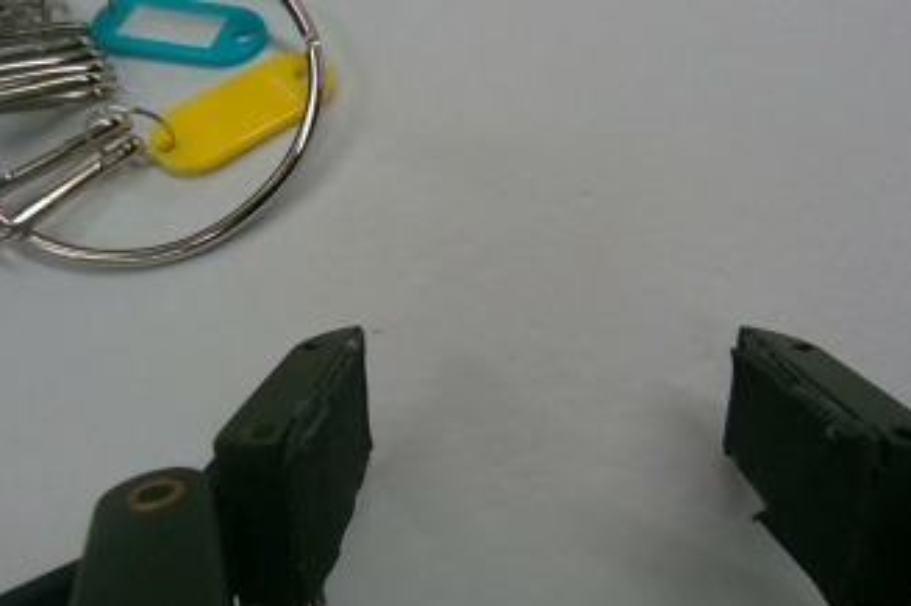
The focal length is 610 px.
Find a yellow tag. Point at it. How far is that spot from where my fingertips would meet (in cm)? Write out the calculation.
Where the fingertips would meet: pixel (544, 368), depth: about 11.2 cm
Yellow tag: pixel (254, 104), depth: about 14.8 cm
Forward = object depth - fingertip depth = 14.8 - 11.2 = 3.6 cm
Right of the fingertips: about -6.8 cm
Down from the fingertips: about -6.3 cm
Distance = sqrt(forward^2 + right^2 + down^2) = sqrt(3.6^2 + (-6.8)^2 + (-6.3)^2) = 9.9 cm
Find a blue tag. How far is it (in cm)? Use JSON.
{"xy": [240, 37], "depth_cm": 16.3}
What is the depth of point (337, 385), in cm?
7.8
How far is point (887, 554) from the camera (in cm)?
6.5
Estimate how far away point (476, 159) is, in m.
0.143
